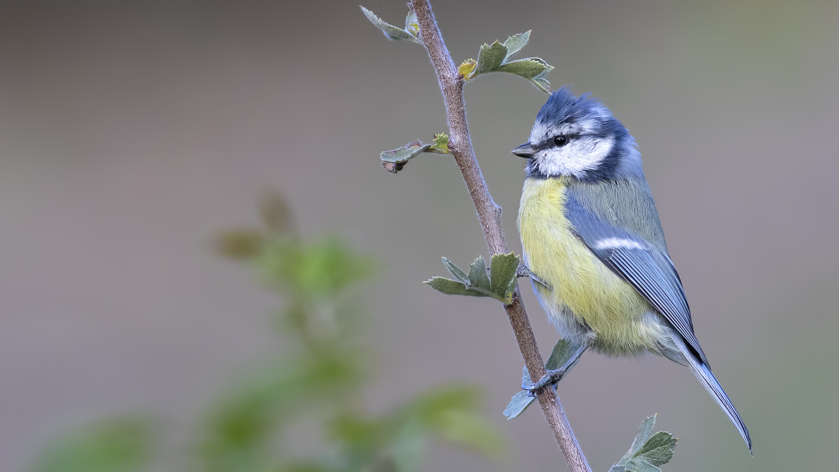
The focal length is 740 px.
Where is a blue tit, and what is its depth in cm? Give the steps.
Position in the image: (603, 244)
Opposite edges: (545, 105), (749, 450)
Size in pixels = √((749 - 545)² + (450 - 105)²) = 401 px
Actual size ≈ 10.9 cm
Depth = focal length × actual size / size in pixels = 740 × 10.9 / 401 = 20.1 cm
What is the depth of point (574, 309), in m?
0.194
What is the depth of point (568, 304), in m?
0.194
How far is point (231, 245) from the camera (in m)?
0.104
